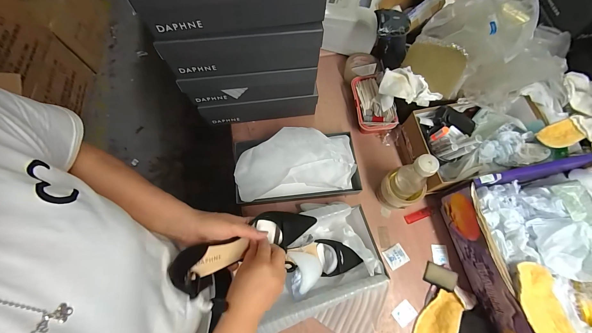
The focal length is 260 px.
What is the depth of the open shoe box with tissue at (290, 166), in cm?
62.4
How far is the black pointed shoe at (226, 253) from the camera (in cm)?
40.1
